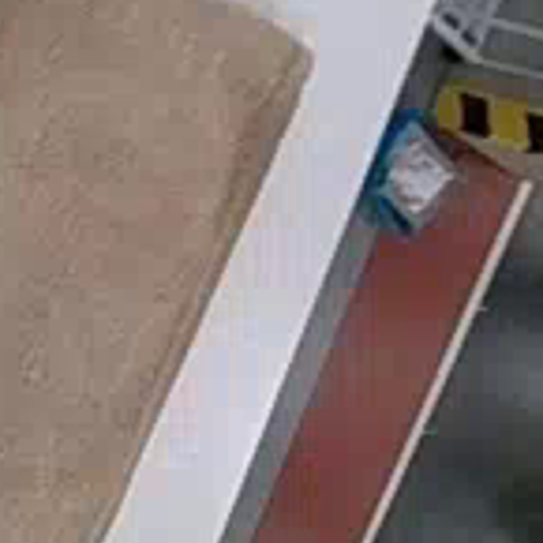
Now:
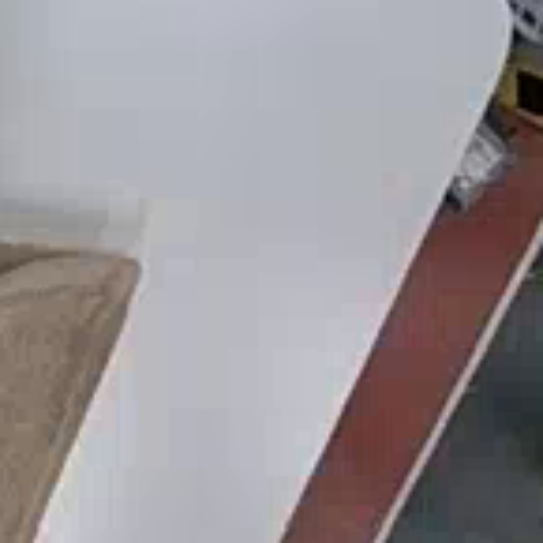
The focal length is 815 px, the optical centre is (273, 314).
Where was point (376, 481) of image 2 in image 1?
[337, 528]
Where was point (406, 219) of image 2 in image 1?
[378, 59]
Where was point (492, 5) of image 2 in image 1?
out of view
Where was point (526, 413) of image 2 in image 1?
[484, 457]
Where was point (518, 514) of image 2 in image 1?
out of view
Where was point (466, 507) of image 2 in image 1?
out of view
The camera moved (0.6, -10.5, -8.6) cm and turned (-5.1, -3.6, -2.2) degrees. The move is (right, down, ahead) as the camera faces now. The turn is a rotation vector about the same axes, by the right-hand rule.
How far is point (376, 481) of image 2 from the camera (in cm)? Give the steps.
Same point in image 1: (337, 528)
Lens distortion: small
Corrected for the turn = (337, 528) rotated by (5.1, 3.6, 2.2) degrees = (380, 456)
Parallax in y = 456 - 481 = -25 px
Pixels from centre = 456 - 314 = 142 px
Depth = (focal length * move down - pixels from centre * move ahead) / parallax = (815 * (-10.5) - 142 * (-8.6)) / (-25) = (-8557.5 - (-1221.2)) / (-25) = -7336.3 / (-25) = 293.5 cm
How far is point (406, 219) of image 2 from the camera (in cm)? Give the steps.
Same point in image 1: (378, 59)
Lens distortion: small
Corrected for the turn = (378, 59) rotated by (5.1, 3.6, 2.2) degrees = (447, -21)
Parallax in y = -21 - 219 = -240 px
Pixels from centre = -21 - 314 = -335 px
Depth = (focal length * move down - pixels from centre * move ahead) / parallax = (815 * (-10.5) - (-335) * (-8.6)) / (-240) = (-8557.5 - 2881) / (-240) = -11438.5 / (-240) = 47.7 cm
